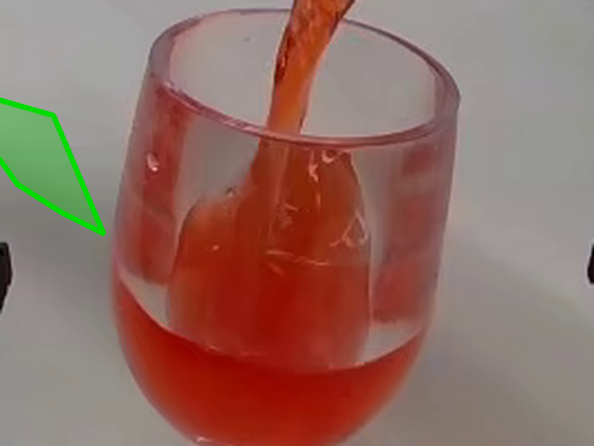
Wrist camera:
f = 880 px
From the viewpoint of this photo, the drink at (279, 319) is 0.17 m away.
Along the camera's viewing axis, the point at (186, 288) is 0.17 m out.
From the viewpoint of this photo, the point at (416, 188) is 0.17 m away.
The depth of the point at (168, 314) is 0.17 m.
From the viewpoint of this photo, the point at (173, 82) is 0.17 m away.
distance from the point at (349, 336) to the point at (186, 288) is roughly 0.03 m
